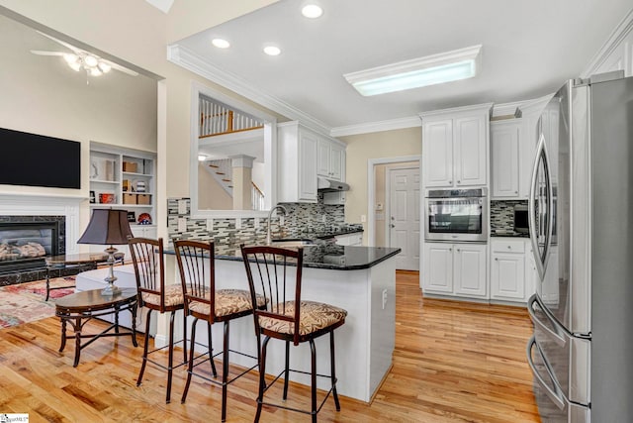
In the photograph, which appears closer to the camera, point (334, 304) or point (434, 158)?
point (334, 304)

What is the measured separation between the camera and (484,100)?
4250 millimetres

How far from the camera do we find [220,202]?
8.16m

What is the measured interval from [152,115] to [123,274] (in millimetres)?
4998

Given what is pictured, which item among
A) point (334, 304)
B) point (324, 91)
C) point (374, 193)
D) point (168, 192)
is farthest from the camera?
point (374, 193)

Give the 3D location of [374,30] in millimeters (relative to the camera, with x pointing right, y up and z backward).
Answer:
(477, 1493, -2619)

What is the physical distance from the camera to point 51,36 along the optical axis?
2213mm

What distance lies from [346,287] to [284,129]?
2922 millimetres

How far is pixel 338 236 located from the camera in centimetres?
491

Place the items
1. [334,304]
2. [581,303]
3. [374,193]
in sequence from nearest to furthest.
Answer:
[581,303] < [334,304] < [374,193]

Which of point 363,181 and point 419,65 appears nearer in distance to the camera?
point 419,65

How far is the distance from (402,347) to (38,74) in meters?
6.98

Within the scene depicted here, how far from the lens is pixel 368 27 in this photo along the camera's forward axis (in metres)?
2.57

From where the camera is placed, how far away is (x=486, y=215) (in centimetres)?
416

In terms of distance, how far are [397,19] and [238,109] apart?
6.56ft

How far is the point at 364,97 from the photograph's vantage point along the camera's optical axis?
164 inches

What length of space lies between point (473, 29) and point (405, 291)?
355cm

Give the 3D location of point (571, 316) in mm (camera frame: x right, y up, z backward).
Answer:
(1133, -466, -1413)

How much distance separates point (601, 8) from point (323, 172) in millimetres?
3481

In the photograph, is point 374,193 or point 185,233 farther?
point 374,193

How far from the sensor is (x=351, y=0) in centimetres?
225

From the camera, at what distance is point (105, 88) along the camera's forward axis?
6.30 meters

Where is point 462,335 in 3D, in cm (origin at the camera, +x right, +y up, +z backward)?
(144, -122, -314)
